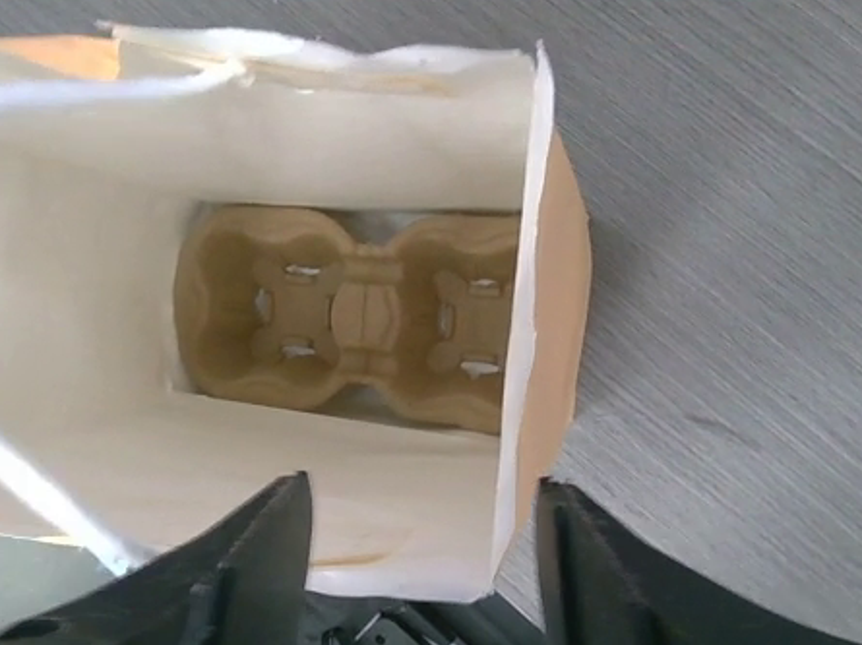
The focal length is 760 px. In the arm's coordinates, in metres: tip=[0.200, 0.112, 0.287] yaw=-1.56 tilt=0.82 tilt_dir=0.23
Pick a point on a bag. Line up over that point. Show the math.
Bag: pixel (35, 173)
Where the gripper would land: (549, 397)
Offset right in the image ≈ -0.189 m
Offset up in the image ≈ 0.096 m
Image right, in the arm's axes = (cos(yaw), sin(yaw)) = (cos(-1.56), sin(-1.56)) = (0.011, -1.000)
Image up, in the arm's axes = (-sin(yaw), cos(yaw)) = (1.000, 0.011)
Move = offset right × image right + offset up × image up = -0.189 × (0.011, -1.000) + 0.096 × (1.000, 0.011) = (0.094, 0.190) m
Target = tip + move = (0.200, 0.112) + (0.094, 0.190) = (0.294, 0.302) m
Distance to move = √(0.094² + 0.190²) = 0.212 m
Lined up before moving (within 0.02 m)? 0.212 ≥ 0.02, so no
